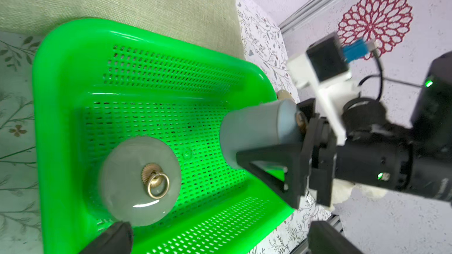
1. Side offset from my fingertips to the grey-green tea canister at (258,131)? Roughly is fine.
Something like 4 cm to the right.
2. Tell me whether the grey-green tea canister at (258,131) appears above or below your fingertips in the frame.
The grey-green tea canister at (258,131) appears above the fingertips in the frame.
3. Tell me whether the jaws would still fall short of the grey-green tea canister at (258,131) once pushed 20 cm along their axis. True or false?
False
